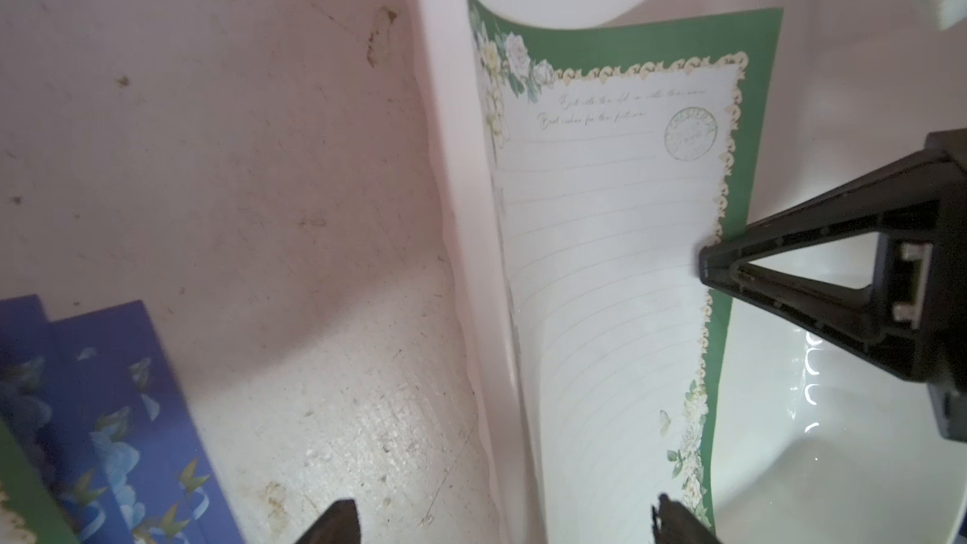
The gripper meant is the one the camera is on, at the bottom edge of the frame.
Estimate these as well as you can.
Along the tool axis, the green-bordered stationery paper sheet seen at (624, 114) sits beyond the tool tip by 105 mm.
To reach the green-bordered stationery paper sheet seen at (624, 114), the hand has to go right.
